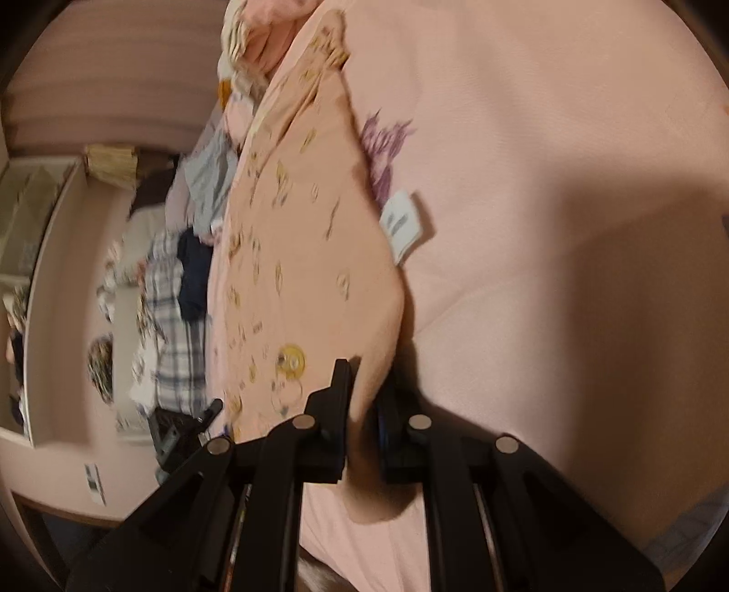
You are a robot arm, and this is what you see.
depth offset the spot at <346, 174> relative to the white label near <401, 223>:
2.3cm.
depth offset the spot at <247, 399> relative to the spot at <428, 373>:
17.7cm.
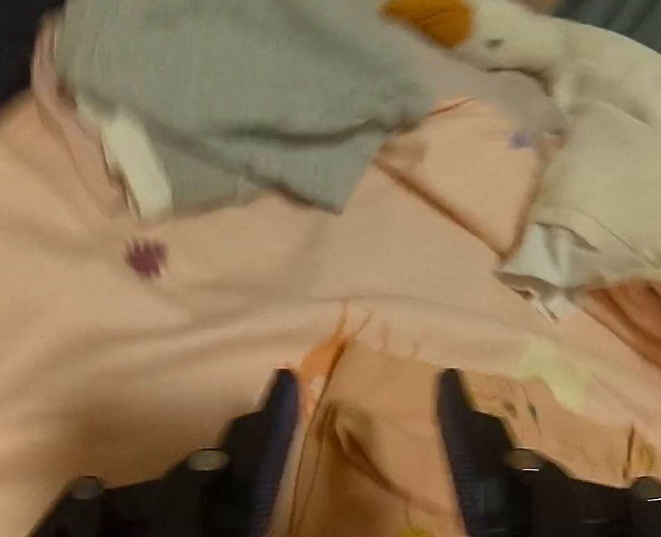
depth offset the white plush goose near <604, 75> relative to the grey-blue garment near <239, 89>:
26.1cm.
depth offset the spot at <624, 67> relative to the spot at <630, 462>:
27.5cm.
